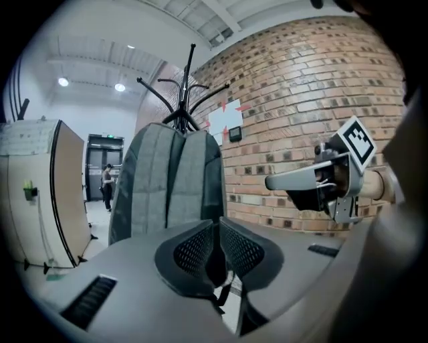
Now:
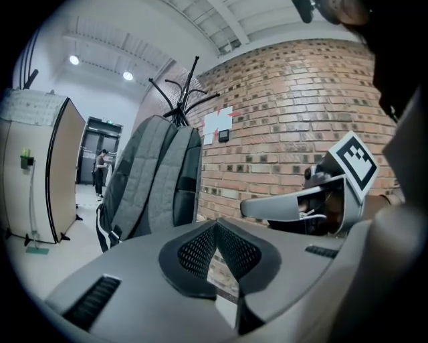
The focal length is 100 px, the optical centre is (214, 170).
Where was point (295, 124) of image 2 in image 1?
[317, 112]
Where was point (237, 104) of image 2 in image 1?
[244, 96]
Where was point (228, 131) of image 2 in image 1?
[239, 128]
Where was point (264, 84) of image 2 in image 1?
[271, 70]
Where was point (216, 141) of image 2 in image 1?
[227, 141]
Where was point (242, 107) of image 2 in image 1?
[251, 99]
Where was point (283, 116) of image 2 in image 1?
[301, 105]
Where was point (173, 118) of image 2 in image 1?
[175, 122]
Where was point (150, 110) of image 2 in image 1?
[147, 118]
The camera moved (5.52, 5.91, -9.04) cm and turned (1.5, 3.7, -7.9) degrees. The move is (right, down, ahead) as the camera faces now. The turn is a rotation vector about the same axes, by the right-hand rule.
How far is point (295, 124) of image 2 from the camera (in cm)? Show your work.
In image 1: (317, 112)
Lens distortion: too large to triangulate
Depth by eye ≈ 46.0 cm
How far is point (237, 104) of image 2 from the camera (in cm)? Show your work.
In image 1: (244, 96)
Lens distortion: too large to triangulate
Depth by eye ≈ 70.2 cm
